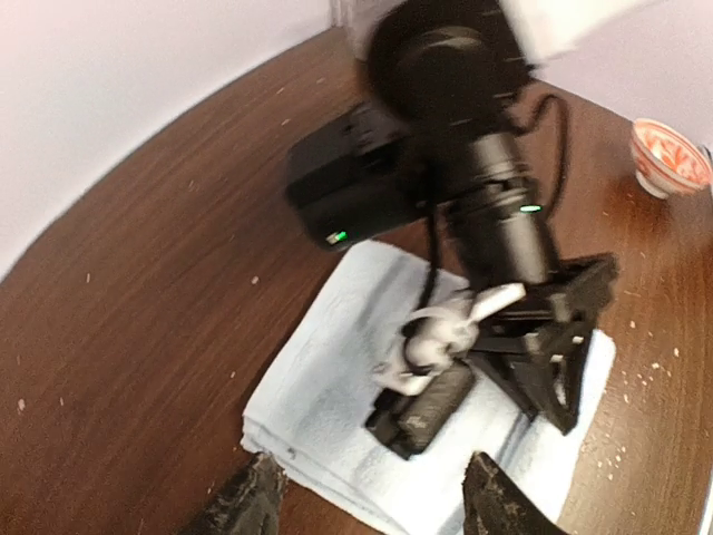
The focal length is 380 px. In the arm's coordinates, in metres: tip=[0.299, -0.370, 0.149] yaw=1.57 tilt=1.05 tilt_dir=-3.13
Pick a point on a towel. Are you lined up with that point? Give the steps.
Towel: pixel (308, 409)
Going straight down, the gripper lands at: (374, 495)
Error right in the picture ~ -0.043 m
Error up in the picture ~ 0.055 m
Picture right, in the arm's axes = (cos(yaw), sin(yaw)) = (cos(1.57), sin(1.57)) = (0.001, 1.000)
Picture up, in the arm's axes = (-sin(yaw), cos(yaw)) = (-1.000, 0.001)
Move = error right * picture right + error up * picture up = -0.043 * (0.001, 1.000) + 0.055 * (-1.000, 0.001) = (-0.055, -0.043) m
Goal = tip + move = (0.299, -0.370) + (-0.055, -0.043) = (0.244, -0.413) m
Length of the move = sqrt((-0.055)**2 + (-0.043)**2) = 0.070 m
Lined up (within 0.02 m)? 0.070 >= 0.02, so no
